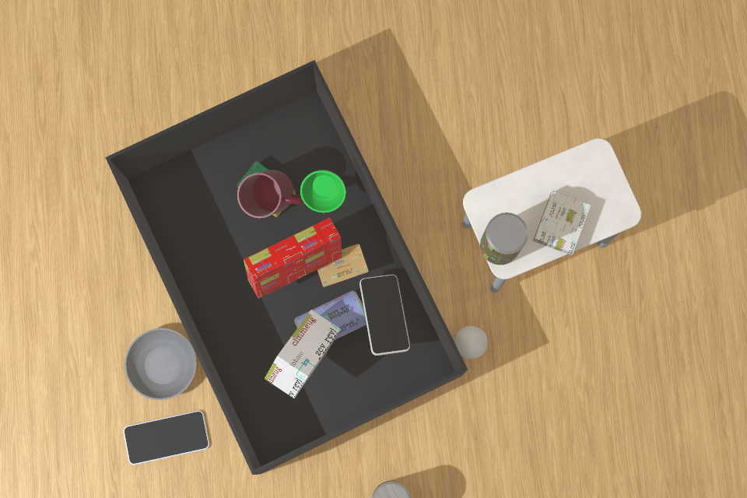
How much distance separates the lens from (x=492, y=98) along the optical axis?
98.17 inches

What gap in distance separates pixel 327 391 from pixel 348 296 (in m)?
0.177

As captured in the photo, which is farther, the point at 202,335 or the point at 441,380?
the point at 202,335

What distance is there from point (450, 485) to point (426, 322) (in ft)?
0.964

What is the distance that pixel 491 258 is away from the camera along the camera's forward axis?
2154mm

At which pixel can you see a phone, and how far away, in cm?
[384,314], 235.7 cm

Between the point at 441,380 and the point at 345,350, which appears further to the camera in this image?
the point at 345,350

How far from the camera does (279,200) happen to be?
2314 millimetres

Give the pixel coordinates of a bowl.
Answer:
(323, 191)

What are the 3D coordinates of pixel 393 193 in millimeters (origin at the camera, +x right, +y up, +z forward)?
(37, 103, 2465)

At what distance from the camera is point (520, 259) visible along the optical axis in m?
2.193

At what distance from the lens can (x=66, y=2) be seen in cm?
252.3

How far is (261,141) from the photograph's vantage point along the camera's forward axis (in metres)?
2.477

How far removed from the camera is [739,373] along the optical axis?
241.1 centimetres

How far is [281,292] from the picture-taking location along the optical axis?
243.2 cm

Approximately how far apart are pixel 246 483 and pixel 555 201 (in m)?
0.748

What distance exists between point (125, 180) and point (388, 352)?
0.567 m

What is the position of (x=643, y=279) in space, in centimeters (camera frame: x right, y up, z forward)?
(49.4, -5.6, 243.9)
